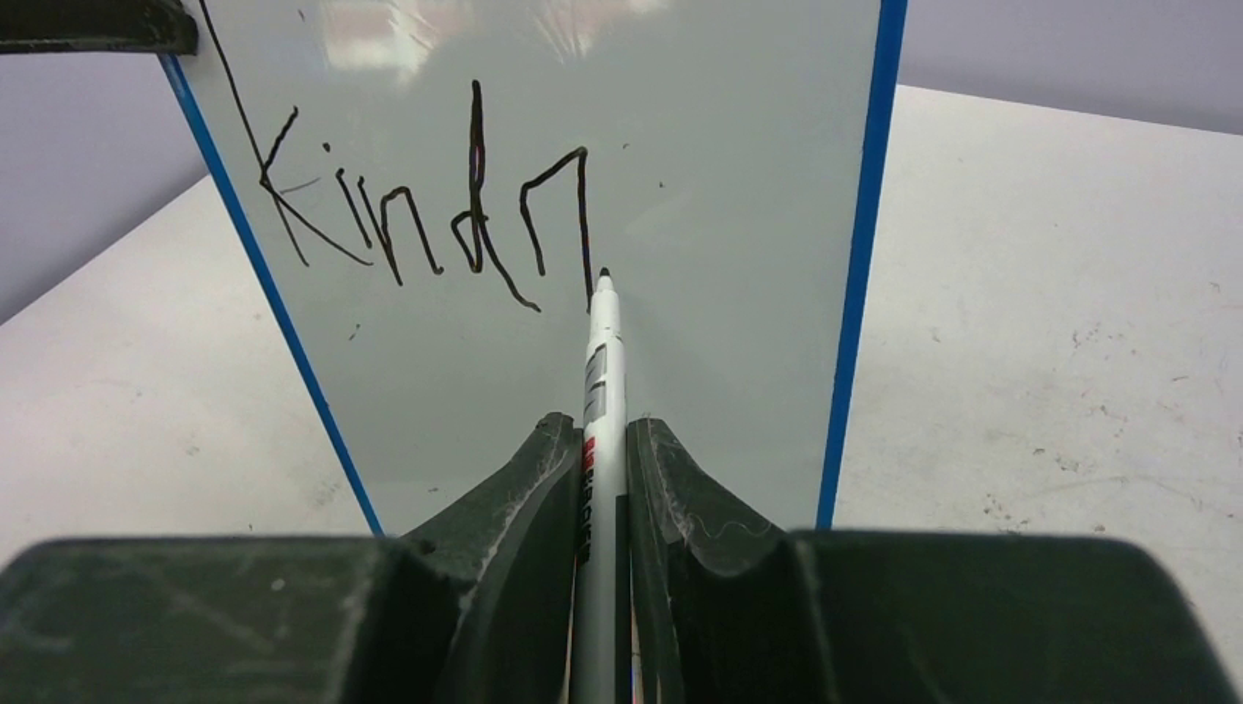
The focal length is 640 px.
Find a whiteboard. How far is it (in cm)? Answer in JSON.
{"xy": [455, 143], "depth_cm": 19.0}
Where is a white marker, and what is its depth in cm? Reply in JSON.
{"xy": [601, 578], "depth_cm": 10.3}
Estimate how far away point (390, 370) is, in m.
0.248
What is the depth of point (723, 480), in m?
0.242
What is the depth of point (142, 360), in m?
0.490
